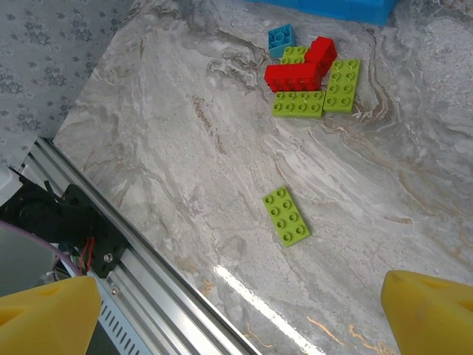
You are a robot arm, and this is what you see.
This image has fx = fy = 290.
A scan reads the image's pixels row by row starting from the bottom. Which does it reach first, the small red block at pixel (322, 52) or the lime green brick at pixel (284, 214)? the lime green brick
Going by the picture, should the small red block at pixel (322, 52) be shifted right or left to make it more off-centre? right
